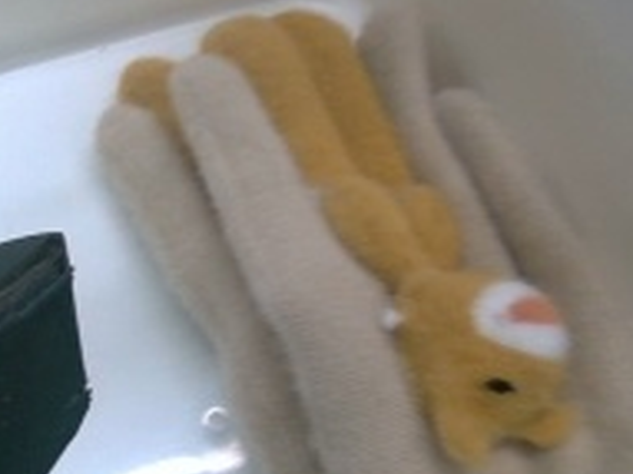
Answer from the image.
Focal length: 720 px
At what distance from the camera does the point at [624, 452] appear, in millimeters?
153
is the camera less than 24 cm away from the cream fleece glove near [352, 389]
yes
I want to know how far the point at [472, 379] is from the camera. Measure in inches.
5.9
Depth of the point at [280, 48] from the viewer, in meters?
0.191
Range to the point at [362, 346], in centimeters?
15.4
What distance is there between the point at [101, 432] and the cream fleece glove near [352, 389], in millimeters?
74
